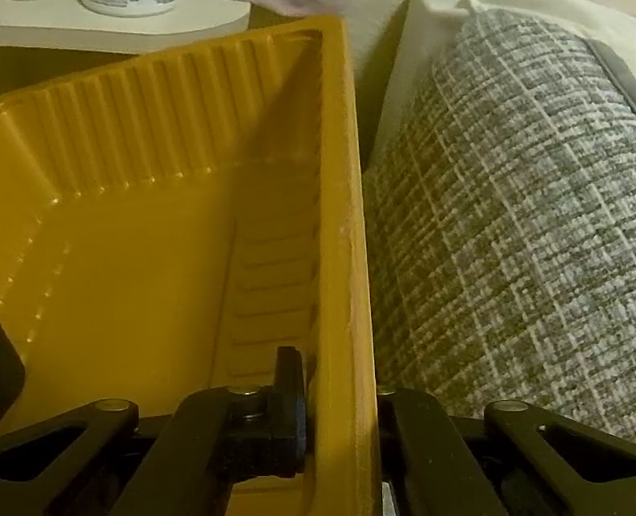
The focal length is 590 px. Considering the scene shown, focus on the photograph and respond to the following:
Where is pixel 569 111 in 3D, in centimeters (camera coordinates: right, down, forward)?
(10.5, -5.9, 22.8)

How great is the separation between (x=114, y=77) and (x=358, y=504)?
10.00 inches

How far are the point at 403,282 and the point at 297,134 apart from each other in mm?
85

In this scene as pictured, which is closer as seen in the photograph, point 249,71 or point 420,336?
point 420,336

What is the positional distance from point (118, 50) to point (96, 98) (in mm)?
37

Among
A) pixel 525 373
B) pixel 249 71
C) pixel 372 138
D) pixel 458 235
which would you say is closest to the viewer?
pixel 525 373

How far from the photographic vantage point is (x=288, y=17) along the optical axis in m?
0.37

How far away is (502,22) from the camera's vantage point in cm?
27.7

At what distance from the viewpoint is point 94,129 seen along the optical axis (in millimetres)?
279

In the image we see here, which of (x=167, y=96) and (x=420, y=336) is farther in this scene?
(x=167, y=96)

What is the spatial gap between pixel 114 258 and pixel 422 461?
20.7cm

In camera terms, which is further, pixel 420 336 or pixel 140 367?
pixel 420 336

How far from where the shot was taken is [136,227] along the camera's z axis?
0.872 ft

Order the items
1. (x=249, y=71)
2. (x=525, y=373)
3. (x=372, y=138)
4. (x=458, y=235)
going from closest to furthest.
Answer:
(x=525, y=373), (x=458, y=235), (x=249, y=71), (x=372, y=138)

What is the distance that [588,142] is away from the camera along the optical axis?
0.720ft

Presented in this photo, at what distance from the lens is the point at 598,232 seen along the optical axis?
205mm

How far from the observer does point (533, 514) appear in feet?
0.22

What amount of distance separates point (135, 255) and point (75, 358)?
5.7 centimetres

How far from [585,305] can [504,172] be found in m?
0.07

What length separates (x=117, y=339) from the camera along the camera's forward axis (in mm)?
218

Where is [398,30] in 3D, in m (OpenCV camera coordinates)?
(0.063, -0.173, 0.432)

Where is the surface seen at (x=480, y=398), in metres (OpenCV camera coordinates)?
(0.060, 0.053, 0.213)

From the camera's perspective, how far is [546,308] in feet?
0.67
